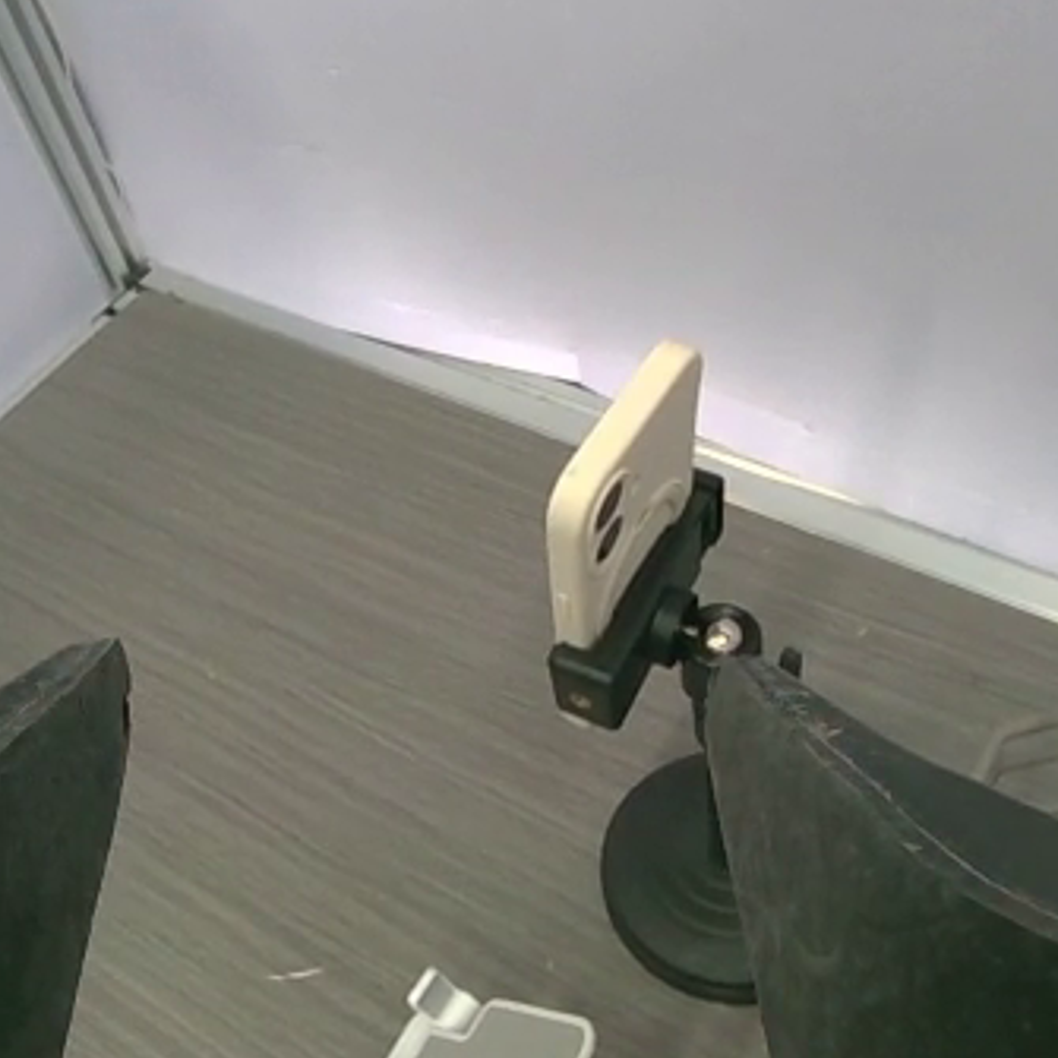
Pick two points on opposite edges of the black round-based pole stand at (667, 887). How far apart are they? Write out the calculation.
Real size ≈ 9.4 cm
Endpoints: (644, 779), (690, 992)
Size in the image = √((690 - 644)² + (992 - 779)²) = 218 px
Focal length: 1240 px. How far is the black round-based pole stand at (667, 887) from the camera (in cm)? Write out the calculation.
Depth = focal length × real size / size in the image = 1240 × 9.4 / 218 = 53.5 cm
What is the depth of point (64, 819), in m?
0.124
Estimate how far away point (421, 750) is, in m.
0.604
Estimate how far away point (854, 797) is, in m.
0.097
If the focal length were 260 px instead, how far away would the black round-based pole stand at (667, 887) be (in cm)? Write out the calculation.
Depth = focal length × real size / size in the image = 260 × 9.4 / 218 = 11.2 cm
